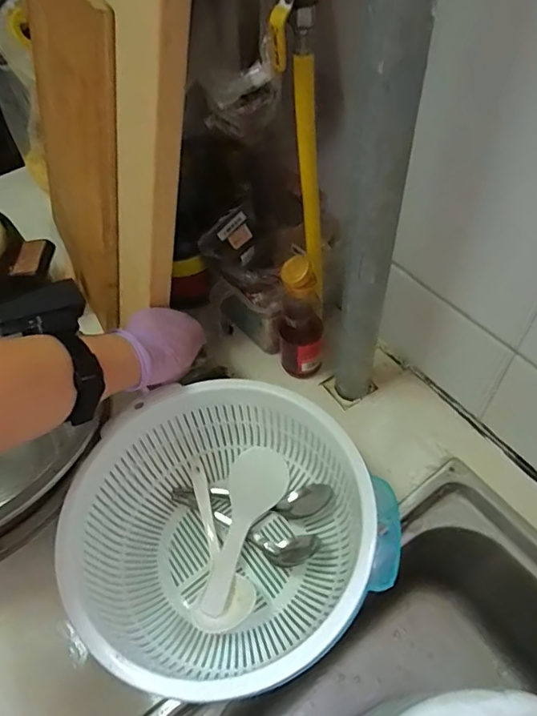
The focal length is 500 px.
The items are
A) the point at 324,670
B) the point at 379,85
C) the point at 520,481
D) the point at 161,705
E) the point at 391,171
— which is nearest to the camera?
the point at 379,85

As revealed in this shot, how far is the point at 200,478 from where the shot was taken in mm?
556

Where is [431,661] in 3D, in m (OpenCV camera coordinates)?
(0.210, 0.391, 0.649)

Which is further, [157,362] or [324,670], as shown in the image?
[324,670]

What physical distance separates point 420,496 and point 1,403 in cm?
42.5

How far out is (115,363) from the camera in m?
0.426

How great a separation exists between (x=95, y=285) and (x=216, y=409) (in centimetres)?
25.0

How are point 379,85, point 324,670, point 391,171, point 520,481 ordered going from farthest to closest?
point 324,670, point 520,481, point 391,171, point 379,85

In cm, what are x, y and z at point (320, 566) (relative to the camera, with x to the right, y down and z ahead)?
(5.1, 20.5, 49.4)

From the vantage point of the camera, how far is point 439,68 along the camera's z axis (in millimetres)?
396

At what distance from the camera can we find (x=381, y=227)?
1.400 ft

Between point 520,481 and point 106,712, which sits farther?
point 520,481

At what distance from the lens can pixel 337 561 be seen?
48.8 cm

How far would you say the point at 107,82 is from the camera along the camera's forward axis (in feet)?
1.506

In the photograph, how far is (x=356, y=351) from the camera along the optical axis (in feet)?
1.840

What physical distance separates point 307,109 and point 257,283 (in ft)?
0.710

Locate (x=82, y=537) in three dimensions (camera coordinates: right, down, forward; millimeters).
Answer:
(-167, 162, 454)

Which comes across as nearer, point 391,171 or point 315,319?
point 391,171

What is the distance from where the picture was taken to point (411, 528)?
0.545m

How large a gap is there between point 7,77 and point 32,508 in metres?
0.656

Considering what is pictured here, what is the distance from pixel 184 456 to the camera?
568 millimetres

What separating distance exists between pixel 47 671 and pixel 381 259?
50.6 centimetres

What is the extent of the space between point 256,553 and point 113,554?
0.140 meters
